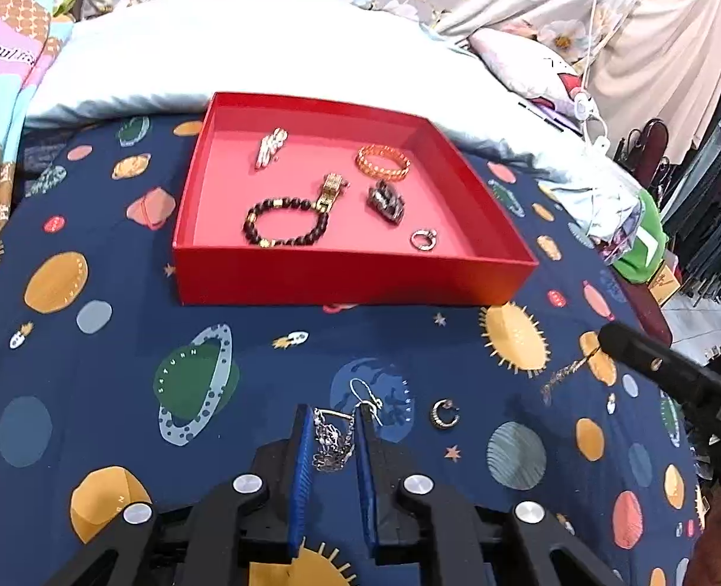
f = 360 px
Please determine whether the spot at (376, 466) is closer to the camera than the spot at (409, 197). Yes.
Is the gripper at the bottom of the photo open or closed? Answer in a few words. Partly open
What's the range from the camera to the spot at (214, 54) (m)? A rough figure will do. 0.42 m.
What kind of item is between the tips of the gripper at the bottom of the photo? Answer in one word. Jewelry
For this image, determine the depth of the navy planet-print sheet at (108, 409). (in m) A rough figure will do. 0.15 m.
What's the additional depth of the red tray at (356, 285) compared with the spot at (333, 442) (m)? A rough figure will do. 0.10 m.
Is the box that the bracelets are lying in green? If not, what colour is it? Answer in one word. Red
